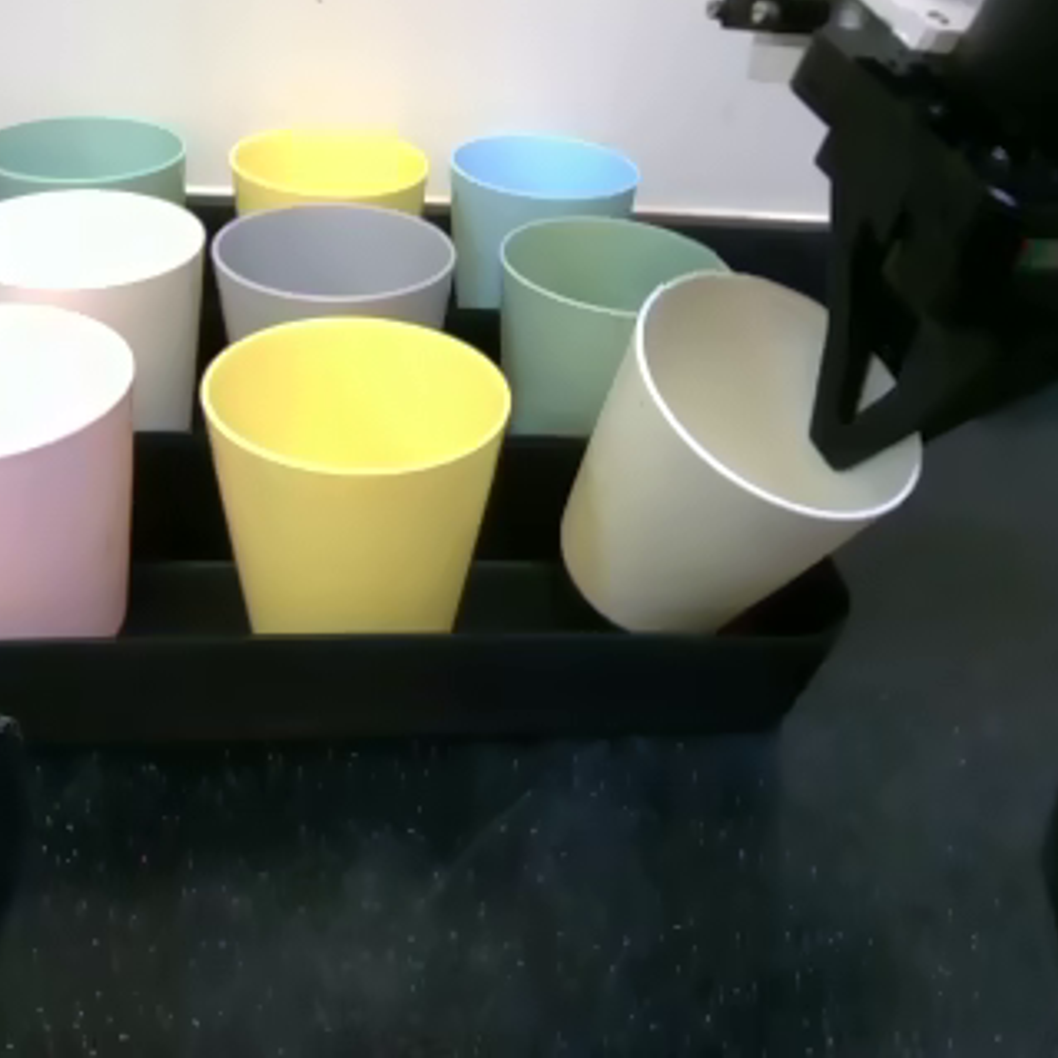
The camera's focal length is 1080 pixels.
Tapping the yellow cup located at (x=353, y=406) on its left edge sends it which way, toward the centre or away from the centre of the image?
toward the centre
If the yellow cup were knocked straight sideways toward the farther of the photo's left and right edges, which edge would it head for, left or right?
right
